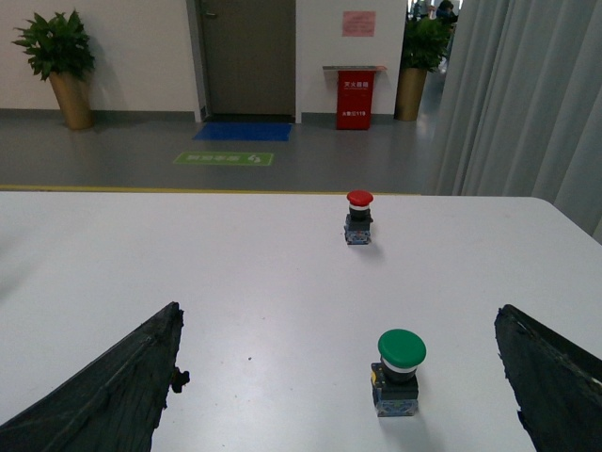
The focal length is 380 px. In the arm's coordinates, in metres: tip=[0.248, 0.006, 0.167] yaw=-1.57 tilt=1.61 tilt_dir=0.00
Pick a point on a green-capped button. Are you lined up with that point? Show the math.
Green-capped button: pixel (401, 373)
Where the gripper would land, going straight down: below the image
Offset right in the image ≈ 0.064 m
Offset up in the image ≈ 0.128 m
Image right, in the arm's axes = (cos(yaw), sin(yaw)) = (cos(-1.57), sin(-1.57)) = (0.001, -1.000)
Image up, in the arm's axes = (-sin(yaw), cos(yaw)) = (1.000, 0.001)
Move = offset right × image right + offset up × image up = 0.064 × (0.001, -1.000) + 0.128 × (1.000, 0.001) = (0.128, -0.064) m
New position = tip + move = (0.248, 0.006) + (0.128, -0.064) = (0.376, -0.058) m
Distance to move = √(0.128² + (-0.064)²) = 0.143 m
Lined up (within 0.02 m)? 0.143 ≥ 0.02, so no
